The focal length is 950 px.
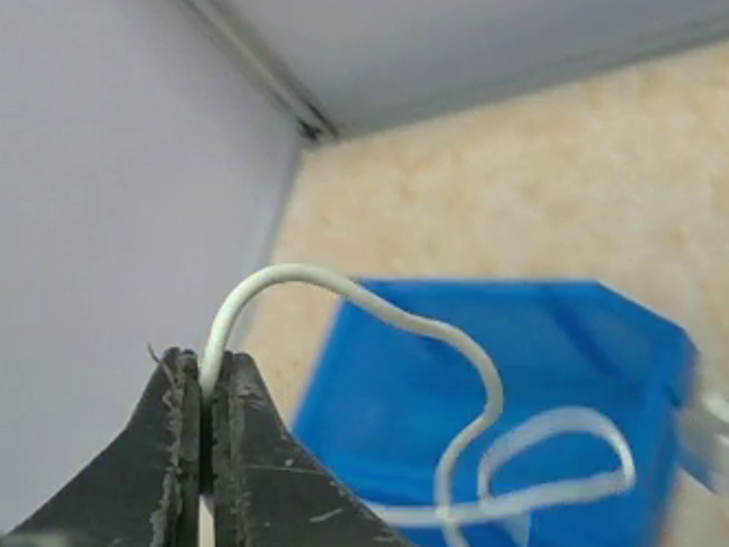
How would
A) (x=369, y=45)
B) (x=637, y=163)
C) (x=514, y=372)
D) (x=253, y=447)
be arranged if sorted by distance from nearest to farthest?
1. (x=253, y=447)
2. (x=514, y=372)
3. (x=637, y=163)
4. (x=369, y=45)

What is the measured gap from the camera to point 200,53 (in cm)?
100.9

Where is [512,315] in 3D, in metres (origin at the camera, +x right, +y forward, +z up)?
(0.099, 0.686, -0.029)

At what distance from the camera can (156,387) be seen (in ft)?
0.428

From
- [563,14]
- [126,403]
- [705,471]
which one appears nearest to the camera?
[705,471]

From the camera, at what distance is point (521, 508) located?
0.582 meters

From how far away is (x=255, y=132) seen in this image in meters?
1.067

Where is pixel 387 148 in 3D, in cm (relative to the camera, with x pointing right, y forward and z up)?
(2.0, 101.0, 13.2)

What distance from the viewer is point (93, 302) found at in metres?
0.850

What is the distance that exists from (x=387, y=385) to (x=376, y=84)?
421mm

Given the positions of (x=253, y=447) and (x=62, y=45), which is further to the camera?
(x=62, y=45)

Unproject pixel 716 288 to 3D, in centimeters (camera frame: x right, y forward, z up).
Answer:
(24.3, 71.5, -1.0)

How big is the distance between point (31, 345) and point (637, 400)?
19.01 inches

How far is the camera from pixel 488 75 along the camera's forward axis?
1004 millimetres

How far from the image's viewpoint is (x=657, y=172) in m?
0.800

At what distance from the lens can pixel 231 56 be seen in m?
1.040

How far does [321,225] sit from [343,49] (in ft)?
0.637

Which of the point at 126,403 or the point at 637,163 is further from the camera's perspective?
the point at 126,403

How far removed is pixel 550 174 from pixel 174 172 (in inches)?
14.39

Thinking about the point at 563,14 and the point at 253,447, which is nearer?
the point at 253,447

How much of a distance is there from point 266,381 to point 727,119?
45.6 cm

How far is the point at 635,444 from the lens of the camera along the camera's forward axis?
622 millimetres

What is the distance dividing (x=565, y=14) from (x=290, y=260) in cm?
35.8
